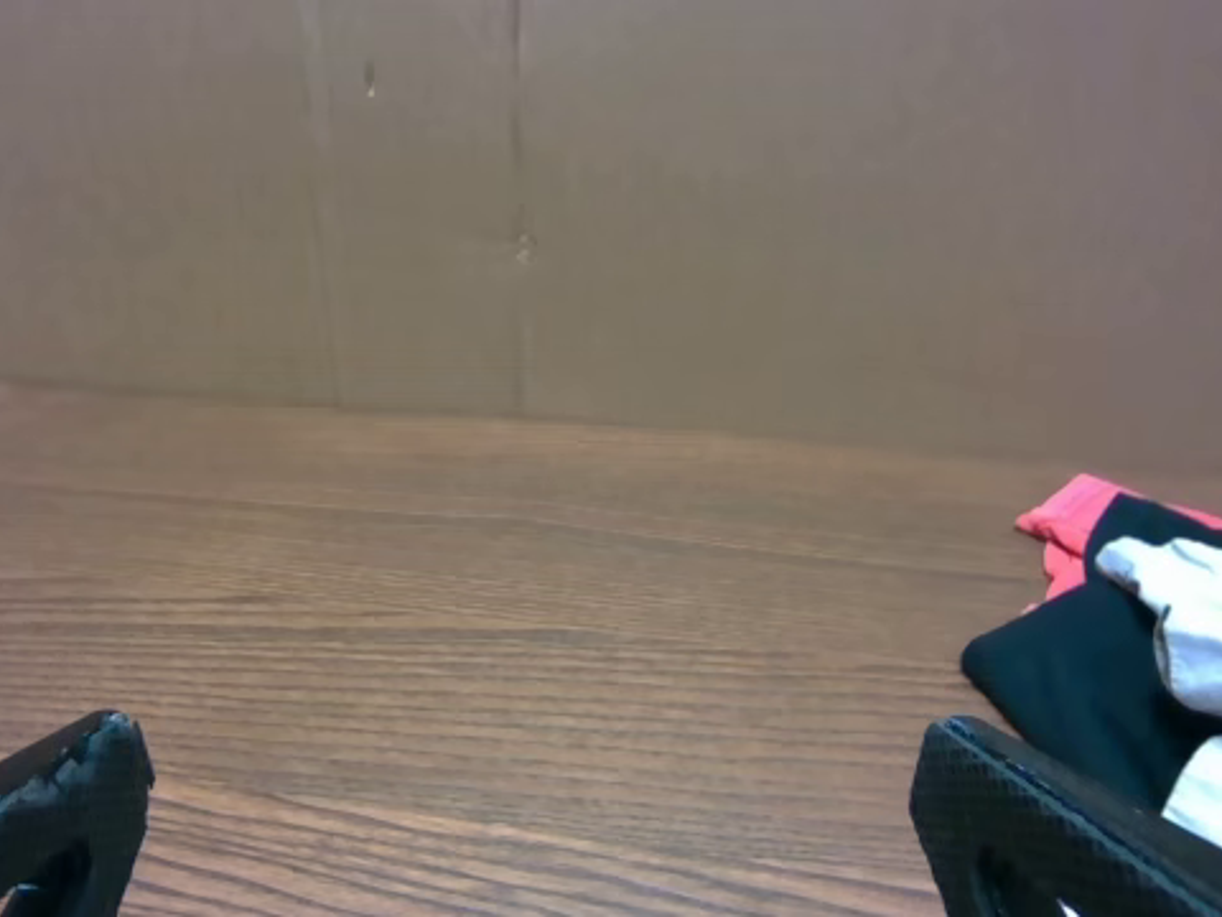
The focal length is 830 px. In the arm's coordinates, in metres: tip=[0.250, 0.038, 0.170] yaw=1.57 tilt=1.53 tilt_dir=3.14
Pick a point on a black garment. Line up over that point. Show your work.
Black garment: at (1060, 666)
Going straight down, the gripper lands: below the image
Error right in the image ≈ 0.234 m
Error up in the image ≈ 0.213 m
Image right, in the arm's axes = (cos(yaw), sin(yaw)) = (cos(1.57), sin(1.57)) = (0.001, 1.000)
Image up, in the arm's axes = (-sin(yaw), cos(yaw)) = (-1.000, 0.001)
Move = error right × image right + error up × image up = 0.234 × (0.001, 1.000) + 0.213 × (-1.000, 0.001) = (-0.213, 0.234) m
Goal = tip + move = (0.250, 0.038) + (-0.213, 0.234) = (0.037, 0.272) m
Length of the move = √((-0.213)² + 0.234²) = 0.316 m
Already lined up (within 0.02 m)? 0.316 ≥ 0.02, so no
